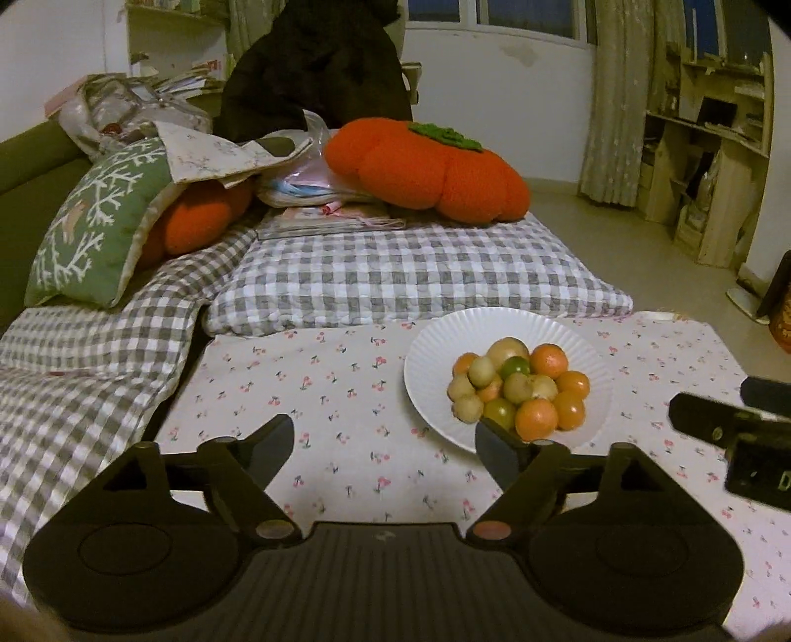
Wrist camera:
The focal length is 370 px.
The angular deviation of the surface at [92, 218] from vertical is 51°.
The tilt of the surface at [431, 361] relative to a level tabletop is 28°.
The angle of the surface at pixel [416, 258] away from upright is 81°.
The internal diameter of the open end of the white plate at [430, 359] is 199 mm.
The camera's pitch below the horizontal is 37°.
